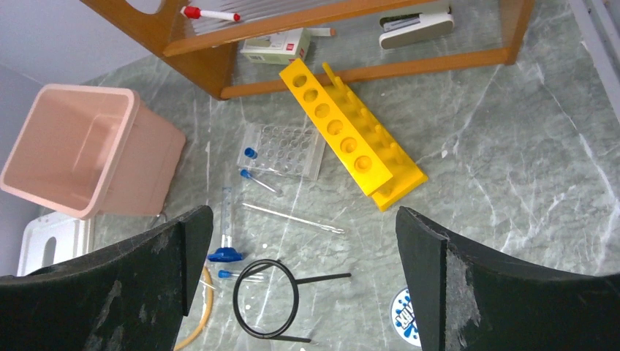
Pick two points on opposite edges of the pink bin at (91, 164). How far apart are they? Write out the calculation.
Real size: about 30.1 cm
Opposite edges: (23, 126), (171, 177)
Size in pixels = sqrt((171 - 23)^2 + (177 - 126)^2) = 157 px
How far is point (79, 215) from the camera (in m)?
0.461
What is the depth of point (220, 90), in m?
0.596
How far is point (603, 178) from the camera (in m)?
0.362
